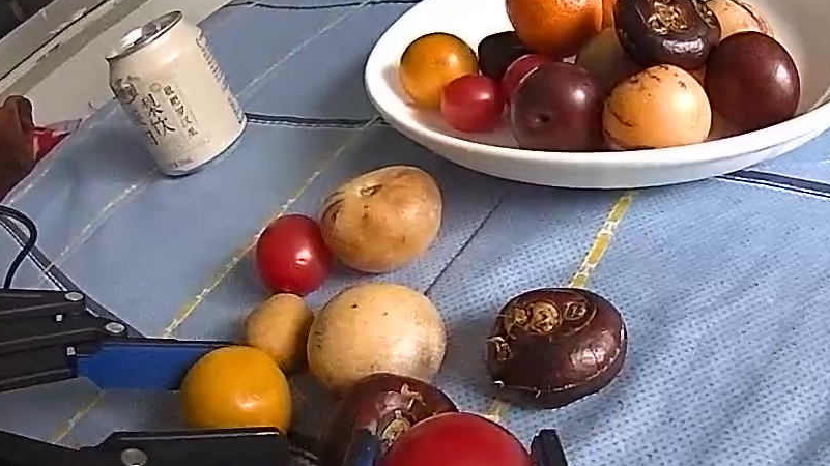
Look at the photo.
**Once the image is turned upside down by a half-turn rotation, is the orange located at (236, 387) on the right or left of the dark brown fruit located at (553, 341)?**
Right.

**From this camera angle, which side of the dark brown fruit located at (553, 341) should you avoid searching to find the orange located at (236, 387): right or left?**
Right.

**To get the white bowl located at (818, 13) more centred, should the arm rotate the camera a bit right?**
Yes.

